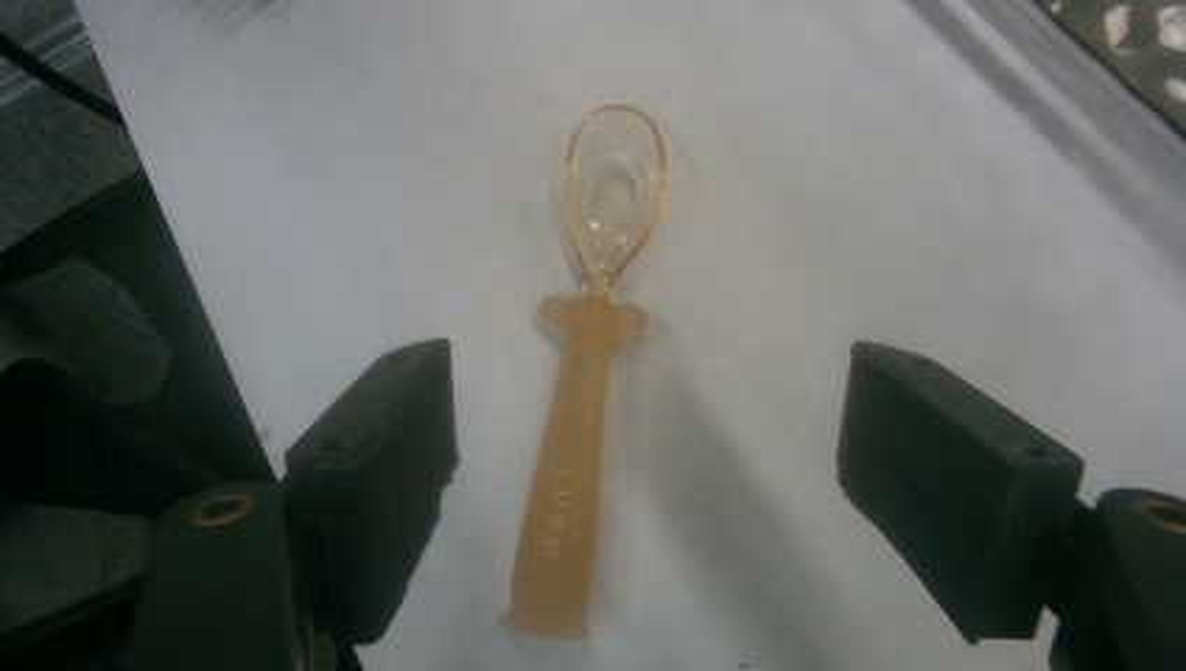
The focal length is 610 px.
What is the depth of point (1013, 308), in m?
0.153
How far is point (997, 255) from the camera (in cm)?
15.7
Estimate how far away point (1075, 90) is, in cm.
16.5
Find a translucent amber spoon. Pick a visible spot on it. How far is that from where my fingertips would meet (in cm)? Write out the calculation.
Where the fingertips would meet: at (640, 371), depth ~ 11.2 cm
Translucent amber spoon: at (616, 166), depth ~ 17.3 cm
Forward = object depth - fingertip depth = 17.3 - 11.2 = 6.1 cm
Right of the fingertips ~ -0.2 cm
Down from the fingertips ~ -5.5 cm
Straight-line distance = sqrt(forward**2 + right**2 + down**2) = sqrt(6.1**2 + (-0.2)**2 + (-5.5)**2) = 8.2 cm
